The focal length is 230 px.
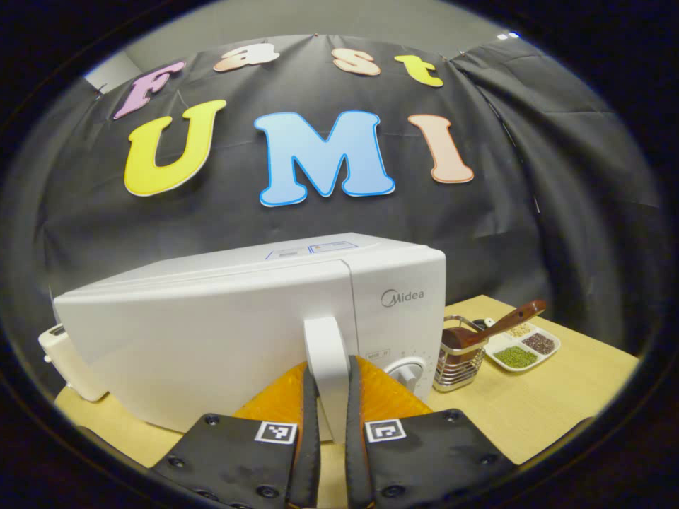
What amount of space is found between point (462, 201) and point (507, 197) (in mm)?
248

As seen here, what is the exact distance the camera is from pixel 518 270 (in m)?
0.644

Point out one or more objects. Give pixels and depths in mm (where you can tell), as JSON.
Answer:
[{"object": "brown spoon", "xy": [501, 326], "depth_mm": 210}, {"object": "wooden table", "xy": [536, 417]}, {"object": "white toaster-like appliance", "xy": [66, 360]}, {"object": "wire basket", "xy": [460, 360]}, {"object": "microwave", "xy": [246, 318], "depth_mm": 130}]

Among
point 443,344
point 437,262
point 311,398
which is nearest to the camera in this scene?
point 311,398

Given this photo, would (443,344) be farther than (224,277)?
Yes

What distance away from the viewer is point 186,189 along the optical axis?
1.498ft

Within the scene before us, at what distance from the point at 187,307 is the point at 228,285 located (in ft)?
0.118

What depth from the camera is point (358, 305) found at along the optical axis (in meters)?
0.144

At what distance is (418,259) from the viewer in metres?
0.149

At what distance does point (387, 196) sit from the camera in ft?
1.873

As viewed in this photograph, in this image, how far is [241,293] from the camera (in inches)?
5.00

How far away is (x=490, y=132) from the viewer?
642mm

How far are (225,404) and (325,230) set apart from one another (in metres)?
0.467

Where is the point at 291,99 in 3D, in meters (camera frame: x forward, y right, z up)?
(0.509, -0.135, 0.524)

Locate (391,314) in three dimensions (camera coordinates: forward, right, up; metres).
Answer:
(0.151, 0.037, -0.048)

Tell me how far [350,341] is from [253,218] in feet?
1.489

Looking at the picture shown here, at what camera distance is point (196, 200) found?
0.468m

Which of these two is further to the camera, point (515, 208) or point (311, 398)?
point (515, 208)
